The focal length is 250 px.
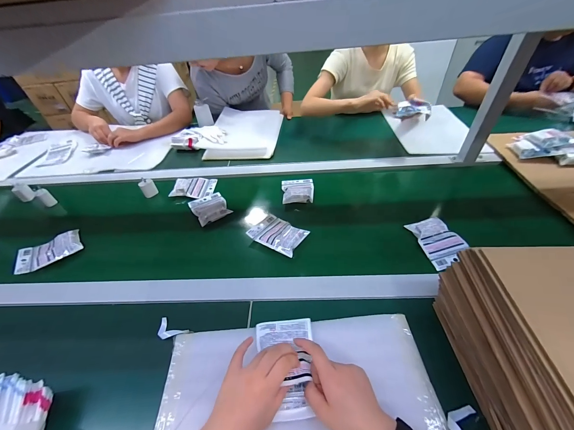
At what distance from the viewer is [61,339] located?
51.0cm

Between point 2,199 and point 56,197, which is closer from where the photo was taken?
point 56,197

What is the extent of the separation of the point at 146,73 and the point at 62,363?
108.2 centimetres

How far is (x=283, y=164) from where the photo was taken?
2.848 ft

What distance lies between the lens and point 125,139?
1.00 m

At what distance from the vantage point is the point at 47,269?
613mm

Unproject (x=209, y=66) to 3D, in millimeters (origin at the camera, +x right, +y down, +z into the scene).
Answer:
(-280, -540, 894)

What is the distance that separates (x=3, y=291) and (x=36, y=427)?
0.66 m

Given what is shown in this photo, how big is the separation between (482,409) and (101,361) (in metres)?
0.73

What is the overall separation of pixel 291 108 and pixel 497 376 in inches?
44.75

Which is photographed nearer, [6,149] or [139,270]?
[139,270]

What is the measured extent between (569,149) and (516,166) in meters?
0.13

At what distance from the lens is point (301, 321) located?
0.44 metres

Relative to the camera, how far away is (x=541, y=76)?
40.59 inches

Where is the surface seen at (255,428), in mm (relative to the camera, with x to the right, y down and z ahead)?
(-38, 261, 301)

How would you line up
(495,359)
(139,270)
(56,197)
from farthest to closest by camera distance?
(56,197) → (139,270) → (495,359)

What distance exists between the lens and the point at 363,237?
0.80 m

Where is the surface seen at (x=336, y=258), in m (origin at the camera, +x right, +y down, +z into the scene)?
(0.170, 0.149, 0.849)

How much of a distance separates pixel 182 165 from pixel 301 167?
0.44 m

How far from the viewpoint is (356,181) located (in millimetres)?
1158

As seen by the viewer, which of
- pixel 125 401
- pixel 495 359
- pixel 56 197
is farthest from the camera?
pixel 56 197

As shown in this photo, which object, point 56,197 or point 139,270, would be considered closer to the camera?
point 139,270

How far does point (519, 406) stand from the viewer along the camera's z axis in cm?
26.8
